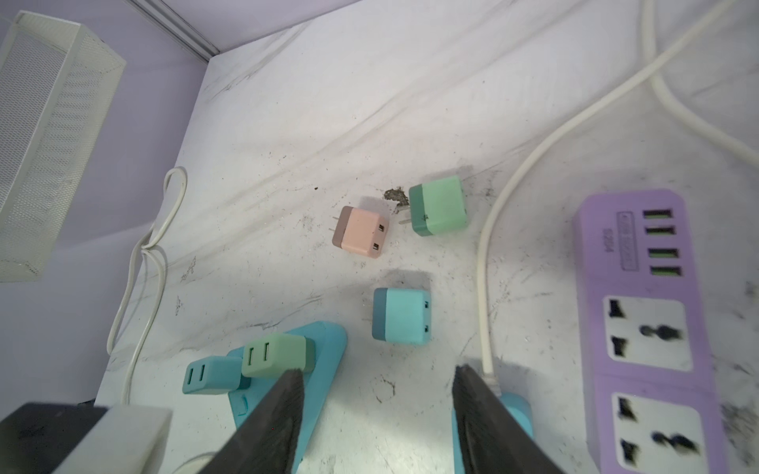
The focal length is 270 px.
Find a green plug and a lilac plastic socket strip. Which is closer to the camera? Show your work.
Green plug: at (278, 352), depth ≈ 20.8 cm
Lilac plastic socket strip: at (633, 251), depth ≈ 15.9 cm
Compare the depths: 15.9 < 20.8
Closer to the camera: lilac plastic socket strip
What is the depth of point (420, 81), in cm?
30.1
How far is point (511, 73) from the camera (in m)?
0.25
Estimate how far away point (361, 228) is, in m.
0.26
